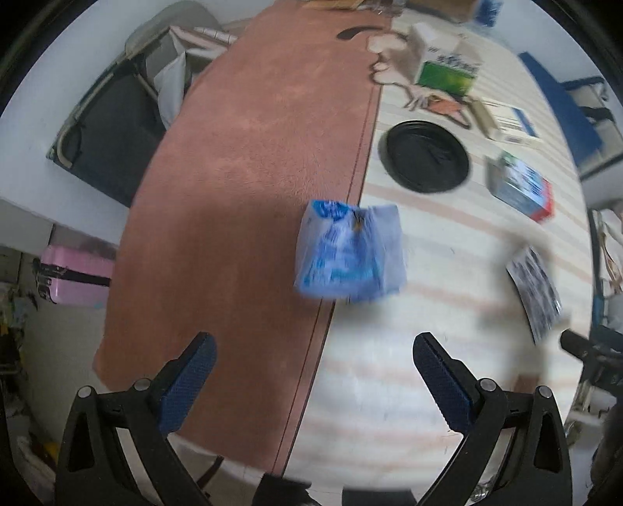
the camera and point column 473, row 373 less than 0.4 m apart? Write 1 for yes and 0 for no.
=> 1
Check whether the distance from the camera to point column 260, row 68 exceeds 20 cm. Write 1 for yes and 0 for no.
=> 1
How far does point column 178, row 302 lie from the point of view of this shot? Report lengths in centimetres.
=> approximately 20.1 cm
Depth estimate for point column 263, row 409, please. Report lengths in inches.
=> approximately 7.0 in
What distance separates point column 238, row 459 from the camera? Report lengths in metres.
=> approximately 0.169 m
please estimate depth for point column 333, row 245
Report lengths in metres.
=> approximately 0.180 m
